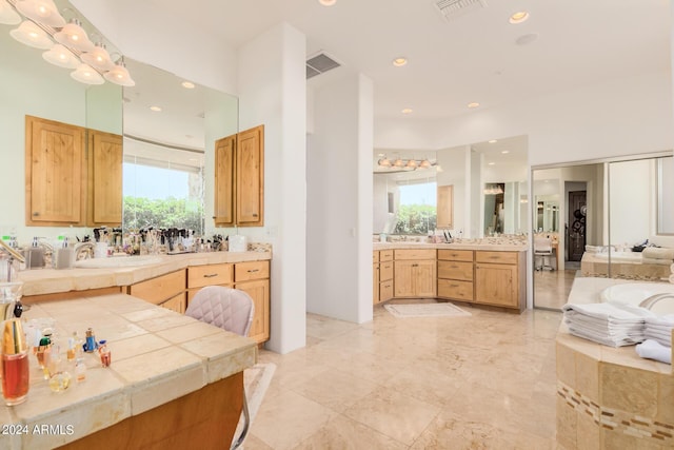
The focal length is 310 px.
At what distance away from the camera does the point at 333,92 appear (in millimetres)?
3969

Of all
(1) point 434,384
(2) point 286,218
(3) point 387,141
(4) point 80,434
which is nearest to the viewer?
(4) point 80,434

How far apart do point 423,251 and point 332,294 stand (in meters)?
1.66

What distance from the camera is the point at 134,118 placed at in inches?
105

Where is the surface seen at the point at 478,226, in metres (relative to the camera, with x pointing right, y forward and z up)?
(2.22, 4.87, -0.02)

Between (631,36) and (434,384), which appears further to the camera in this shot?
(631,36)

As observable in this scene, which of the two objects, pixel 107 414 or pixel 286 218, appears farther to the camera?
pixel 286 218

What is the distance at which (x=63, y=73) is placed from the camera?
207 cm

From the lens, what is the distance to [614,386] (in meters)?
1.20

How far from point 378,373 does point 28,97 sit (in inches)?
117

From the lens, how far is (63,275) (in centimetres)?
147

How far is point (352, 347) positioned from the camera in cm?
296

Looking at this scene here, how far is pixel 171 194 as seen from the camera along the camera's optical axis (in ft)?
9.84

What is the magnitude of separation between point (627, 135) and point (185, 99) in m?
4.94

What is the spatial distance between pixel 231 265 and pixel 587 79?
461cm

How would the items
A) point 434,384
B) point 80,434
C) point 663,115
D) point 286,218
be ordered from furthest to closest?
point 663,115 > point 286,218 > point 434,384 > point 80,434

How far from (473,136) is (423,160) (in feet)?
2.71

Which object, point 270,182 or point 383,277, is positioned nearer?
point 270,182

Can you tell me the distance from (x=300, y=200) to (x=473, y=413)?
2116 mm

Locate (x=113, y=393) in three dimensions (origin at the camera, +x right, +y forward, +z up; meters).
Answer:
(-0.43, 0.59, -0.32)

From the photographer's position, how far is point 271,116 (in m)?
2.93

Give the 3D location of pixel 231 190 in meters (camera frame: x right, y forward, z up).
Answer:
(-1.13, 3.32, 0.37)

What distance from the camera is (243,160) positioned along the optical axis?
3.19m
